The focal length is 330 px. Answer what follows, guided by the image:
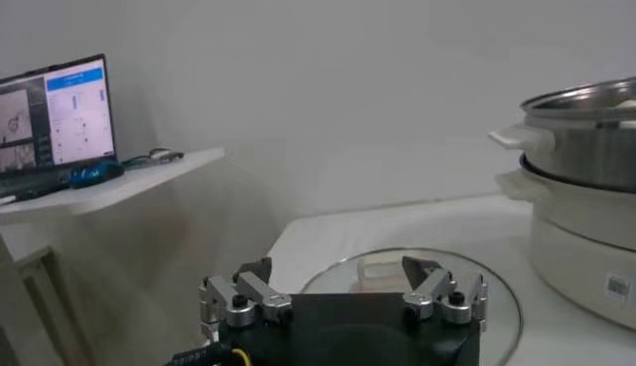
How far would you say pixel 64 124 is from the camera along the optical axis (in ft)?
2.437

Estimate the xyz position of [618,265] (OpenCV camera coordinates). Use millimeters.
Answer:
(278, 74, 302)

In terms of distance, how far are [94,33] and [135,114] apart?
0.675ft

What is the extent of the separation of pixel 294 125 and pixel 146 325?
793 millimetres

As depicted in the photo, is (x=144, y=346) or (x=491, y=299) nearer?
(x=491, y=299)

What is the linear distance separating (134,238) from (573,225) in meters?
0.993

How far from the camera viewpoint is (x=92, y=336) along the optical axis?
1065mm

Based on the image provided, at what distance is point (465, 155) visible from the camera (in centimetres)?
70.5

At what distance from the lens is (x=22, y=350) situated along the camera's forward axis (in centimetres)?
70.2

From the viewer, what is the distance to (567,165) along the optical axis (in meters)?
0.322

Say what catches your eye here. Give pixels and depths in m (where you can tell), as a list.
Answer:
- cover [397,272]
- steamer [587,129]: 0.292 m
- laptop [55,119]: 0.750 m

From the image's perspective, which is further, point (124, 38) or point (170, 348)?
point (170, 348)

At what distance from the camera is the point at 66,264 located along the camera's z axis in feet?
3.268

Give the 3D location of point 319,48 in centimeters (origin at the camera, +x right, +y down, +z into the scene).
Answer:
(-0.3, -29.3, 69.4)

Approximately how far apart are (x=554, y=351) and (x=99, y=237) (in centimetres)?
107.7

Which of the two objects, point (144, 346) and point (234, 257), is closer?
point (234, 257)

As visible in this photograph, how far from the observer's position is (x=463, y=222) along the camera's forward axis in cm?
61.5

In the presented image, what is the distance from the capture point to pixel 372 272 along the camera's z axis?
1.353 feet
